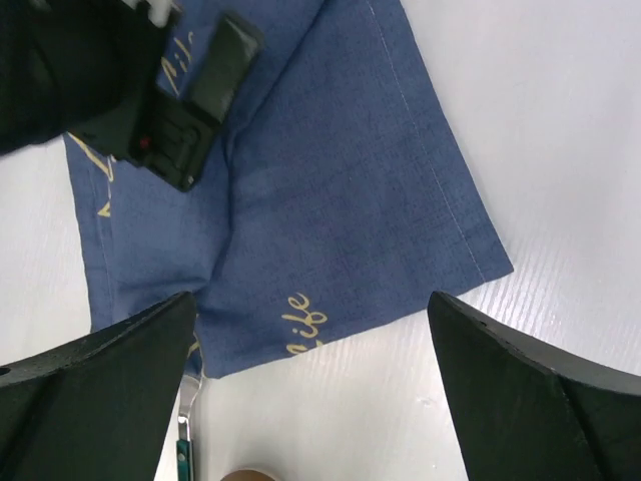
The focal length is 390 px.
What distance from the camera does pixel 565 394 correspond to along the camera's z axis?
6.9cm

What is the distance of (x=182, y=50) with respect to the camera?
0.293 m

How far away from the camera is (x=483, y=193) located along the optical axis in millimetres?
252

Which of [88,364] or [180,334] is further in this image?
[180,334]

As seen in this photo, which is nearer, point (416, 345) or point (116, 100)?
point (116, 100)

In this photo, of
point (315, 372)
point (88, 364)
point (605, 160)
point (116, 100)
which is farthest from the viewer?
point (315, 372)

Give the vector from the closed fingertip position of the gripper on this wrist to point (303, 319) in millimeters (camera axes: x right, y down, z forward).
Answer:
(-8, 34, 133)

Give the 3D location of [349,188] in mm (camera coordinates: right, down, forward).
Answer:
(20, -38, 271)

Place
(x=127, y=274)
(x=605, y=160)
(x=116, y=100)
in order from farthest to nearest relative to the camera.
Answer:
(x=127, y=274), (x=605, y=160), (x=116, y=100)

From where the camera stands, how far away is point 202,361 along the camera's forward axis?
305 mm

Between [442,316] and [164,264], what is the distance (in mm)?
237

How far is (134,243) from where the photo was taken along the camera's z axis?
0.311 metres

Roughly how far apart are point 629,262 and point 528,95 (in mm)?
119

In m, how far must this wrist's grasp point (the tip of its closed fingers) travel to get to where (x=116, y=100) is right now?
0.131

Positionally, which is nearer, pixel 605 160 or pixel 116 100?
pixel 116 100

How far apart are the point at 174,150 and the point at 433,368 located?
0.700 feet

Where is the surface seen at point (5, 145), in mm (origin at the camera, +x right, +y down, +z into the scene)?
(-112, -35, 138)

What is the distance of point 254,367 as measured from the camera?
29.7 cm

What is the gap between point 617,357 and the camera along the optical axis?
24.0 cm

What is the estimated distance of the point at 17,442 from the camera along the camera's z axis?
0.061 m

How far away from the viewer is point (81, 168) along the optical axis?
32.0cm

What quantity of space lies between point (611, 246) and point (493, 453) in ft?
0.662

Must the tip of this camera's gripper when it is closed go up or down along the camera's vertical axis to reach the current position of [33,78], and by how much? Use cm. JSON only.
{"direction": "up", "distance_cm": 7.8}

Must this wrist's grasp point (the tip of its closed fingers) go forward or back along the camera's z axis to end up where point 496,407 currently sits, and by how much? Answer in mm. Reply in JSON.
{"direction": "back", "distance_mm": 54}

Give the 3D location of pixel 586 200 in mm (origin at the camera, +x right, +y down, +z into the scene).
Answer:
(164, -26, 240)

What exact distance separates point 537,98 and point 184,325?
0.797ft

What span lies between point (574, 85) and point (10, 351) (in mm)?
491
